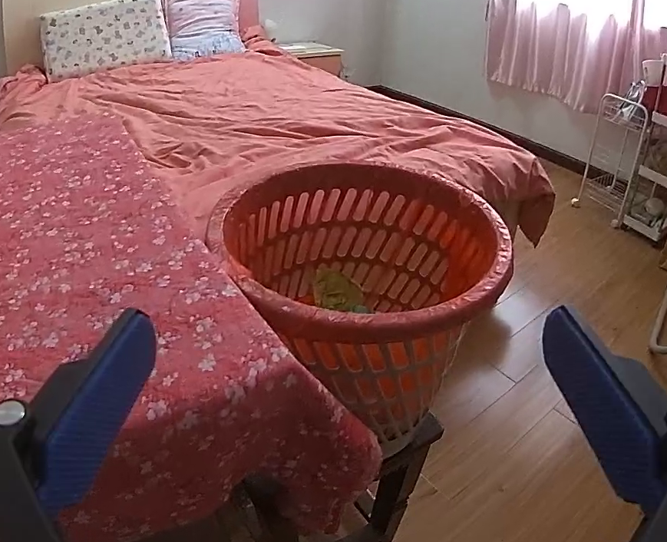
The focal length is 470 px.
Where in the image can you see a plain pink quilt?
(278,120)

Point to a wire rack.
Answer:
(623, 158)

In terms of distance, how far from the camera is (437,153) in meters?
1.222

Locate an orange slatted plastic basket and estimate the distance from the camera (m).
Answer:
(366, 281), 0.612 m

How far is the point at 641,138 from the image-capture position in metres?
1.633

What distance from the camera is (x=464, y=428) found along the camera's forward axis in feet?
3.543

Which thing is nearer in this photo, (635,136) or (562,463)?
(562,463)

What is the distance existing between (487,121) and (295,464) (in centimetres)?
284.6

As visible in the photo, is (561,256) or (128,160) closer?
(128,160)

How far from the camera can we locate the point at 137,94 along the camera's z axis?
1.679m

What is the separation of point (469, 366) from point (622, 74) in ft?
5.640

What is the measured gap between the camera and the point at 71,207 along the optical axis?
0.407 meters

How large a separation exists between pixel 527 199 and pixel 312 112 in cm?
77.2

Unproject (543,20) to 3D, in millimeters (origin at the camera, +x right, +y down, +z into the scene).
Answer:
(1157, -1330, 2126)

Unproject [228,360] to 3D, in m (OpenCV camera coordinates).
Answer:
(-0.061, 0.054, 0.270)

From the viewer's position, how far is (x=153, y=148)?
3.954ft

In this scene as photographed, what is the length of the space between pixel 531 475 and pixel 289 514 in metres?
0.783

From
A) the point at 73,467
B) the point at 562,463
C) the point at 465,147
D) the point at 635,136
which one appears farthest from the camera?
the point at 635,136

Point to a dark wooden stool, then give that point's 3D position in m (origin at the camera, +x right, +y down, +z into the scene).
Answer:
(401, 457), at (0.078, 0.229, 0.537)

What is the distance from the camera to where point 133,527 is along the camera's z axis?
0.254 metres

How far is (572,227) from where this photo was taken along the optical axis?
74.11 inches
